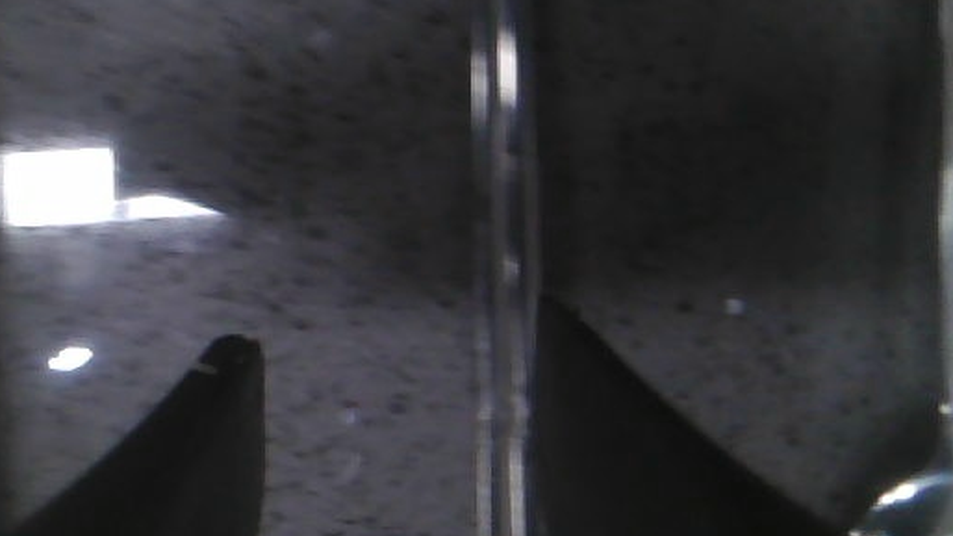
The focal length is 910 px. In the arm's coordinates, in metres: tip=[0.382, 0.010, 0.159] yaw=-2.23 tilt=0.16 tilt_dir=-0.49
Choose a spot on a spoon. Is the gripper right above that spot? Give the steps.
Spoon: pixel (924, 522)
Spot straight below the gripper: (412, 272)
Offset right in the picture: about 0.098 m
Offset up in the picture: about -0.054 m
Picture right, in the arm's axes = (cos(yaw), sin(yaw)) = (cos(-2.23), sin(-2.23)) = (-0.612, -0.790)
Picture up, in the arm's axes = (-sin(yaw), cos(yaw)) = (0.790, -0.612)
Move = offset right * picture right + offset up * picture up = 0.098 * (-0.612, -0.790) + (-0.054) * (0.790, -0.612) = (-0.103, -0.044) m
Goal = tip + move = (0.382, 0.010) + (-0.103, -0.044) = (0.279, -0.034) m
Length of the move = sqrt((-0.103)^2 + (-0.044)^2) = 0.112 m
Lined up (within 0.02 m)? 0.112 >= 0.02, so no
